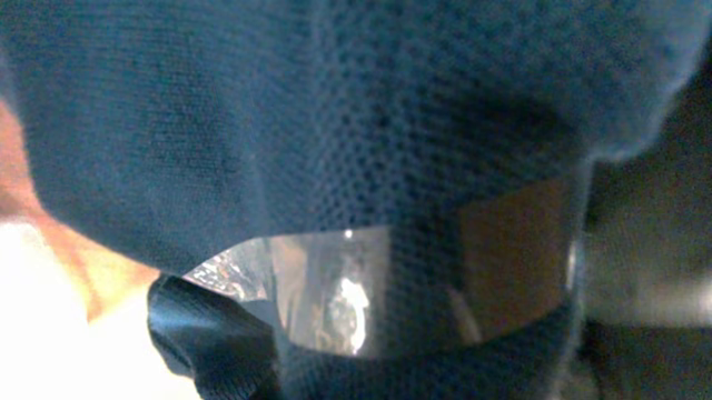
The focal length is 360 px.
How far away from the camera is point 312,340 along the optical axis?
0.200 feet

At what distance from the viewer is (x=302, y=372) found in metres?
0.061

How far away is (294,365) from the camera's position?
6.3 cm

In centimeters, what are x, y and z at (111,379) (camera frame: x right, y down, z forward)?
(-13.2, 9.9, 19.6)

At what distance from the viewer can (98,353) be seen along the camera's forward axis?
187 mm

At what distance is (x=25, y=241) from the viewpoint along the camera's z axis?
0.156 metres

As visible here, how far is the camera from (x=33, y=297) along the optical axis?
0.562 ft

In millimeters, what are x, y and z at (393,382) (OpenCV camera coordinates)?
(6, 29, 56)

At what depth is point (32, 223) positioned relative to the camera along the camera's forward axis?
0.497 feet

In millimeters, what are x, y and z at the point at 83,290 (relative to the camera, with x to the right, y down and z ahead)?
(-126, 43, 167)

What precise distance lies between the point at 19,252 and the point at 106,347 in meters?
0.062

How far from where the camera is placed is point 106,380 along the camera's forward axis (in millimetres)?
196

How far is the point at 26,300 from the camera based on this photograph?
17.2 cm
